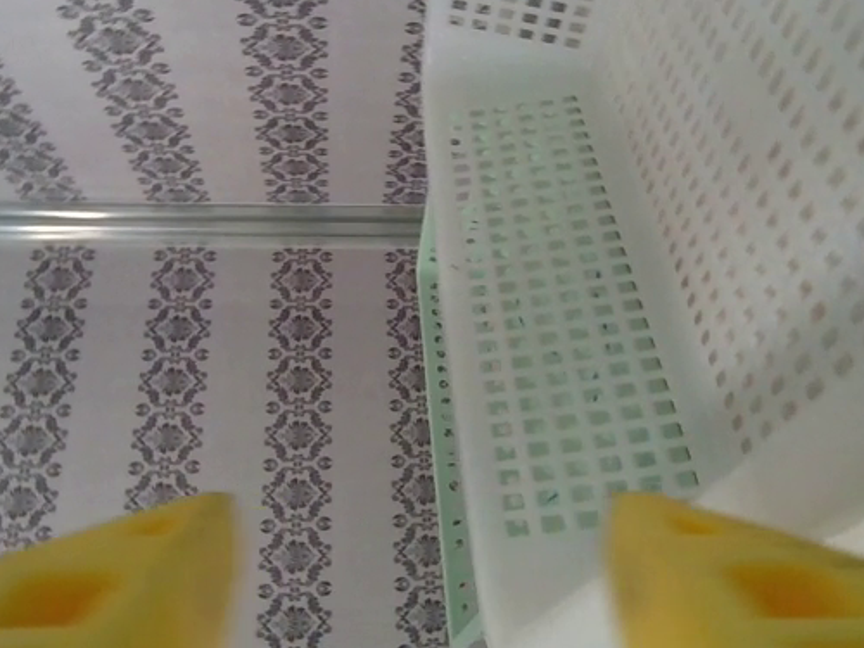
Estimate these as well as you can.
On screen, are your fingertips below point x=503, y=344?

yes

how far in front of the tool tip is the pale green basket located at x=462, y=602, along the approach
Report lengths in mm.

259

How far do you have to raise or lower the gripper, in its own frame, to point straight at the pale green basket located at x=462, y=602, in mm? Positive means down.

348

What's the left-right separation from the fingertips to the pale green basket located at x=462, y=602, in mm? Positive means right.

31

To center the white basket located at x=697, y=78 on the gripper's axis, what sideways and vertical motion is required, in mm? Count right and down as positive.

120, -20

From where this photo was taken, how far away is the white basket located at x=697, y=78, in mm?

290

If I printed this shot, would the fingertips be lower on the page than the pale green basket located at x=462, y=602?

no

